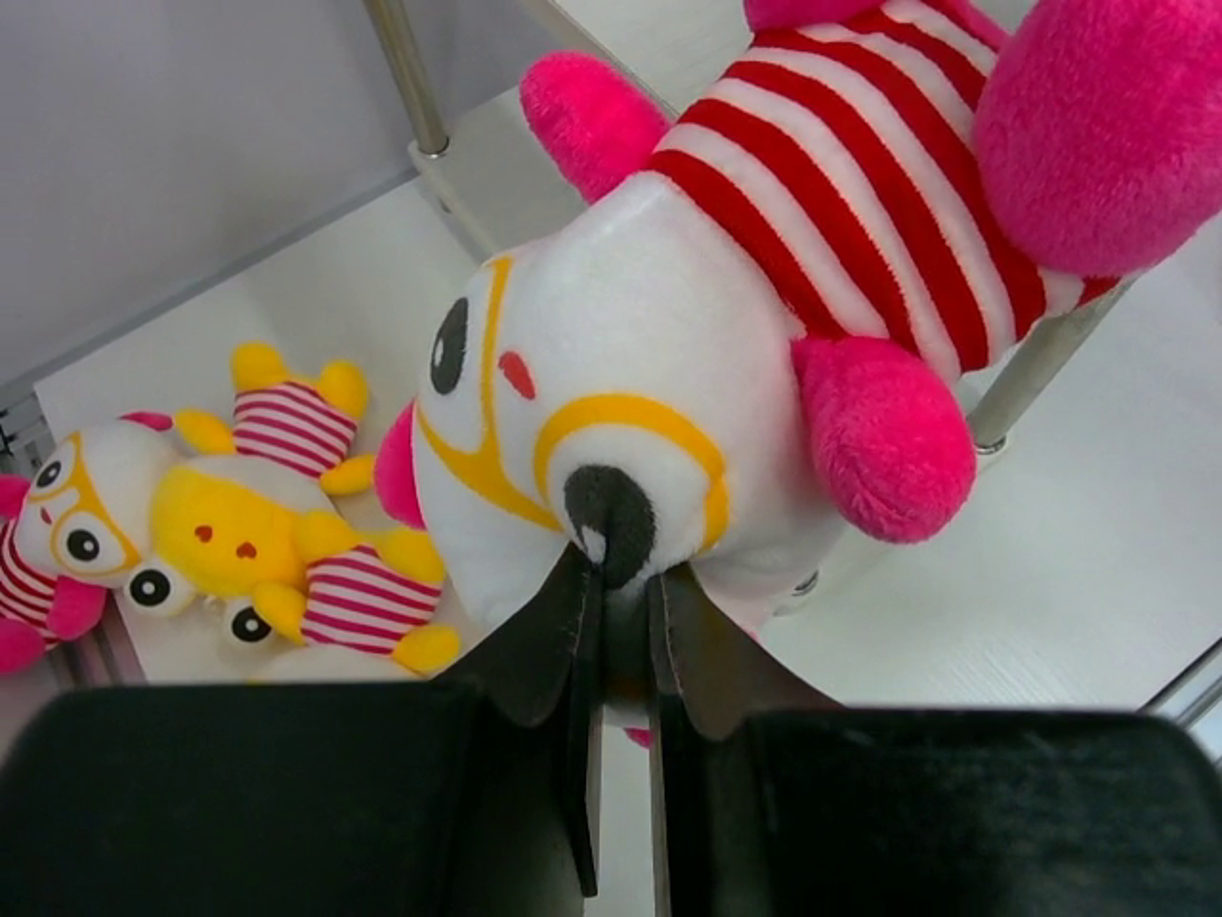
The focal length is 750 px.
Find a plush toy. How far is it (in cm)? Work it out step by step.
Position in the image: (371, 597)
Opposite edges: (350, 646), (378, 533)
Span in pixels = √((378 - 350)² + (646 - 533)²) = 116 px
Actual span ≈ 7.3 cm
Depth = focal length × actual span / span in pixels = 750 × 7.3 / 116 = 47.2 cm
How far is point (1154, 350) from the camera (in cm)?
57.2
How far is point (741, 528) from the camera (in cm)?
12.3
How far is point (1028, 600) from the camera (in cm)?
49.7
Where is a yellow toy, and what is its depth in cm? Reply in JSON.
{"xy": [294, 421], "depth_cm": 52.5}
